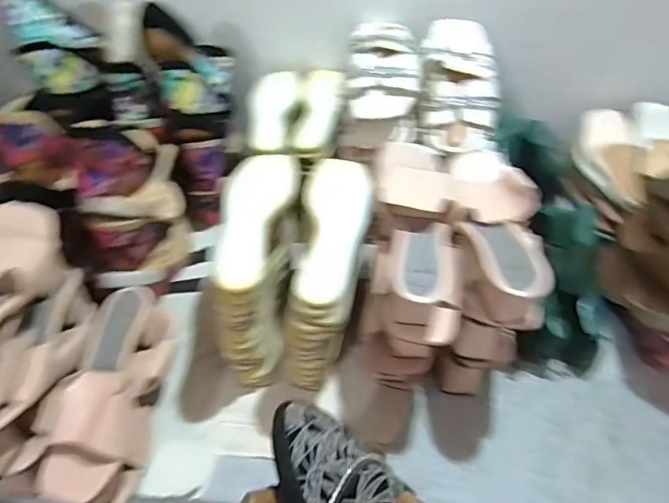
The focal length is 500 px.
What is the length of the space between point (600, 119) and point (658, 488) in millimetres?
588

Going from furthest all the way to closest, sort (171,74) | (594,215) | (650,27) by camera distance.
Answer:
(650,27), (594,215), (171,74)

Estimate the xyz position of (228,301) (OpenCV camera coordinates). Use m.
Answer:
(-0.122, 0.056, 0.566)

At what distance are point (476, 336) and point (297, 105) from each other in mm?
470

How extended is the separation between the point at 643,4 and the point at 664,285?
1.11 m

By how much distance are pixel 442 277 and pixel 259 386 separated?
327 millimetres

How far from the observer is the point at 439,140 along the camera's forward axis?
725mm

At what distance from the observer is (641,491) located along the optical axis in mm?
625

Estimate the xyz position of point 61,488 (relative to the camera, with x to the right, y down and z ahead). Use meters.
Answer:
(-0.275, 0.237, 0.499)

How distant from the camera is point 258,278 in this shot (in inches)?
22.72

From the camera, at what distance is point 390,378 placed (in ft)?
2.23

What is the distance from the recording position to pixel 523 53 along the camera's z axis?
1565mm

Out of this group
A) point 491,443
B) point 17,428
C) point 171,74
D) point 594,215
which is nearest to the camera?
point 17,428

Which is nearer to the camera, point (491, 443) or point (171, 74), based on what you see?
point (491, 443)

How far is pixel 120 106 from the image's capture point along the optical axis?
75.6 cm

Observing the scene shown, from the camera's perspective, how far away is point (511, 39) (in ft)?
5.04

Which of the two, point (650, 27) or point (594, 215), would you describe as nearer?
point (594, 215)

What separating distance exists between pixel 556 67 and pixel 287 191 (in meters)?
1.25

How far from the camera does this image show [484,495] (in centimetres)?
59.9

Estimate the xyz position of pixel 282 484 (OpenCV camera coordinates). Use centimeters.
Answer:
(-4.2, 18.5, 40.1)

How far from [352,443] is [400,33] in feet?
2.10

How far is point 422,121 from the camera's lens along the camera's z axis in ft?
2.43

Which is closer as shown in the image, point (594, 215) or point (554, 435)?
point (554, 435)
